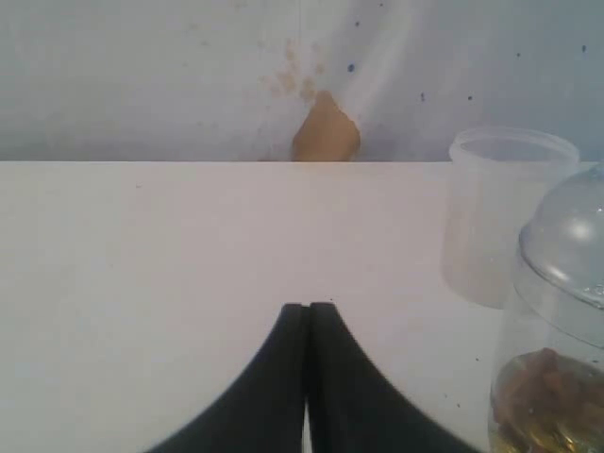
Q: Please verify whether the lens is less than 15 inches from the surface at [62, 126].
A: no
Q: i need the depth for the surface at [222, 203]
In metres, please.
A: It's 0.594 metres away.
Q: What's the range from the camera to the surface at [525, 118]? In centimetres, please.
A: Estimated at 74.2 centimetres.
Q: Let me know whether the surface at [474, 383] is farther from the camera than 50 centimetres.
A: no
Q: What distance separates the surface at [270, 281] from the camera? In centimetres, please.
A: Somewhere near 44.9 centimetres.
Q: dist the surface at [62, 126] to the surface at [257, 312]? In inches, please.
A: It's about 19.9 inches.
